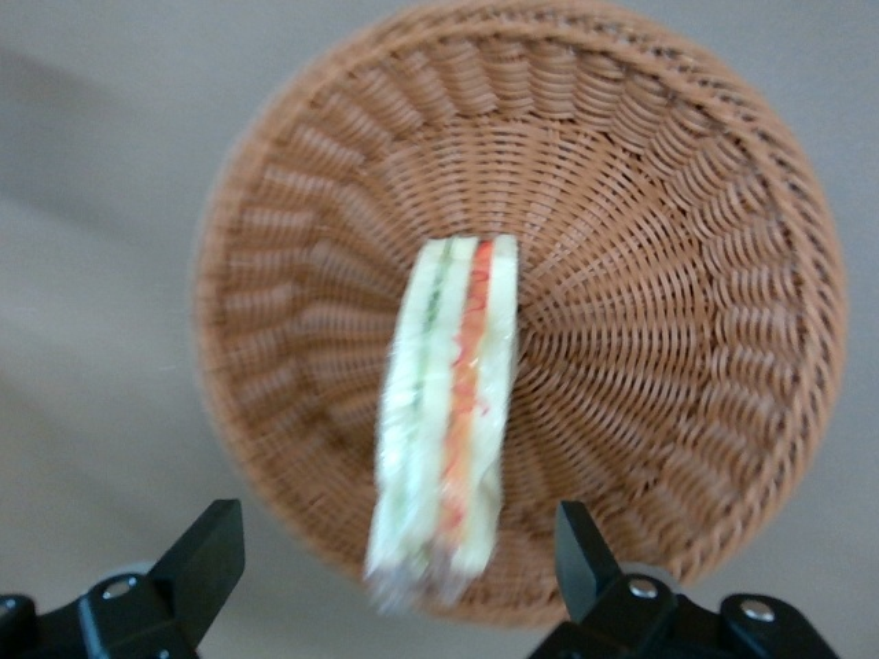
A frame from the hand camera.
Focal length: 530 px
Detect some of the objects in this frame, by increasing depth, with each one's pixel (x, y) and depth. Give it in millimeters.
- wrapped sandwich: [442, 415]; 203 mm
- brown wicker basket: [683, 312]; 262 mm

